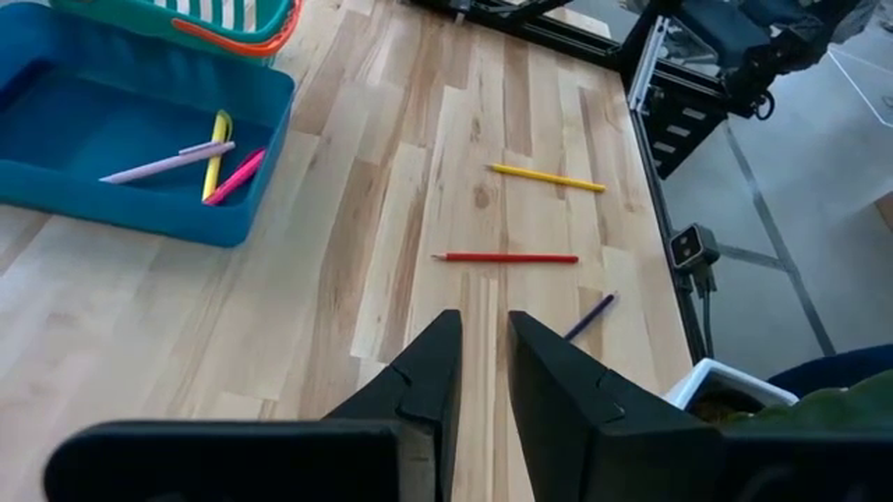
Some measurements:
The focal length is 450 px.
**Question:** The gripper must shift which way to line up with the dark blue pencil at (603, 304), left or right?
**Answer:** right

**Question:** Project the fingertip-to-red pencil at (454, 257) vector onto the approach axis: how long is it? [millimetres]
**Answer:** 347

**Question:** what's the forward distance to the dark blue pencil at (603, 304) from the fingertips along the tool axis
[millimetres]
**Answer:** 354

